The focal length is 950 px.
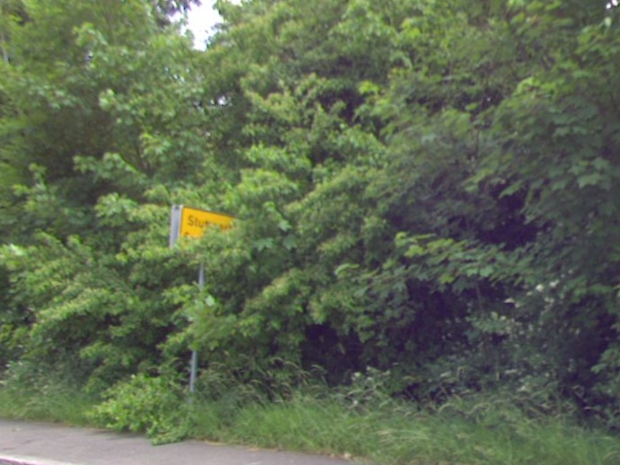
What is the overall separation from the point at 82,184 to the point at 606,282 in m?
10.4

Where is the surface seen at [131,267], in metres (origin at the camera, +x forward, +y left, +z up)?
(15.85, 2.76, -0.57)

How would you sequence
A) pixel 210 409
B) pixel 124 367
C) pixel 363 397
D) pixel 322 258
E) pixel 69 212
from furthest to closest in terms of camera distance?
pixel 69 212
pixel 124 367
pixel 210 409
pixel 322 258
pixel 363 397

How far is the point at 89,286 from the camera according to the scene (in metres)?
14.8

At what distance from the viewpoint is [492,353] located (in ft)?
32.9

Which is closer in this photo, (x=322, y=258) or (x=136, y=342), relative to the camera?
(x=322, y=258)

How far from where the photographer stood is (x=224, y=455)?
10643 millimetres

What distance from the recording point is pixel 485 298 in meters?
10.3

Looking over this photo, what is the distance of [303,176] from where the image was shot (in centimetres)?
1258

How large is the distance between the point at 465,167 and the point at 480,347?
2.28 metres

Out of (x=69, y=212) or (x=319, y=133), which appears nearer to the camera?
(x=319, y=133)

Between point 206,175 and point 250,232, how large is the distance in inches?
110

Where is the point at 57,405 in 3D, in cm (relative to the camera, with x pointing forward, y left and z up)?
(1522, 377, -258)

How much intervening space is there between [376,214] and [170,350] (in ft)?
16.2

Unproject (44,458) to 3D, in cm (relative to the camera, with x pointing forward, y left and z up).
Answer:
(1181, 309, -263)

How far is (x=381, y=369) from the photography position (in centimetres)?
1190

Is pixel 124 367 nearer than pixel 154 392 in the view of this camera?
No

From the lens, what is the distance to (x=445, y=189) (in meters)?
9.76

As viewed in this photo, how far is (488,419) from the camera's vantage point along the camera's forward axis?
9367 millimetres

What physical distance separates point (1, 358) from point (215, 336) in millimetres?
8251

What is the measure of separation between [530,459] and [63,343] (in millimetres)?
10451

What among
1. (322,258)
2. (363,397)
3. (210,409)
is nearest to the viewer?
(363,397)

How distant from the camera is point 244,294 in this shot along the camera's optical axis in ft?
41.2
